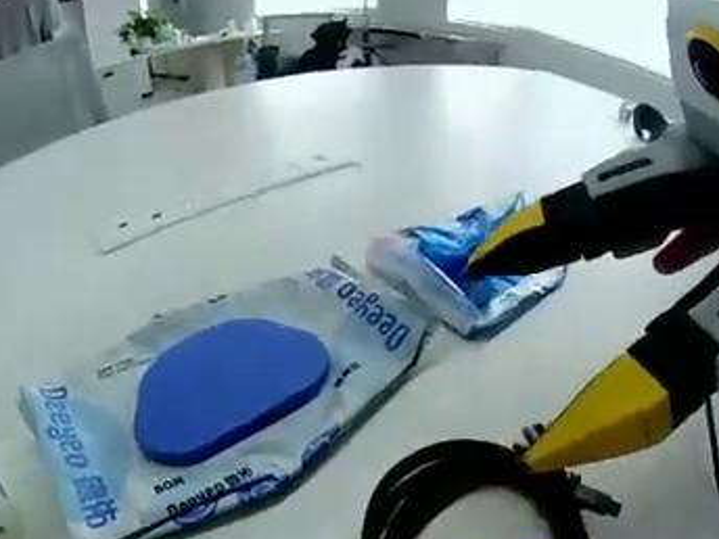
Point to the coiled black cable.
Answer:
(469, 527)

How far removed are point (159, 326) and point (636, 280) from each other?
0.38m

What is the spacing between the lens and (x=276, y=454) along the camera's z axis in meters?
0.19

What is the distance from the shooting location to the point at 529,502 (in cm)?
17.4

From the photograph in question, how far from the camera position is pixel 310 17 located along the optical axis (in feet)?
8.27

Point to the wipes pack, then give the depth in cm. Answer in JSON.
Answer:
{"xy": [226, 395], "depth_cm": 20.6}

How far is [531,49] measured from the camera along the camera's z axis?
2121 mm

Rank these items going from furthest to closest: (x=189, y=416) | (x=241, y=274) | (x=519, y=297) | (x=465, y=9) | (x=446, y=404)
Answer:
(x=465, y=9) > (x=241, y=274) > (x=519, y=297) > (x=446, y=404) > (x=189, y=416)

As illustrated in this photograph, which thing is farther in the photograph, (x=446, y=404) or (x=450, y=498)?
(x=446, y=404)

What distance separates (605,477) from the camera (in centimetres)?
18.5

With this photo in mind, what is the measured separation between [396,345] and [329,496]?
9.2 cm

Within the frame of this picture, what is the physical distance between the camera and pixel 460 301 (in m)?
0.26

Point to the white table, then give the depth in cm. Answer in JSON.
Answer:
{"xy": [97, 172], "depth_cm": 52.7}

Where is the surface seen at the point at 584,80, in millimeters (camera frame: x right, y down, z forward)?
(1168, -1059, 1975)

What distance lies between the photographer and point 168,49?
2.70 m

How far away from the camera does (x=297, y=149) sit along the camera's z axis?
21.26 inches

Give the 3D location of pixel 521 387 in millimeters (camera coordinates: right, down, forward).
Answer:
(94, 63, 234)

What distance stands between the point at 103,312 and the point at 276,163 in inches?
10.93

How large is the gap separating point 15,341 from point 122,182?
278 mm

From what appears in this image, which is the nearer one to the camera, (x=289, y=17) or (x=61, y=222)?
(x=61, y=222)
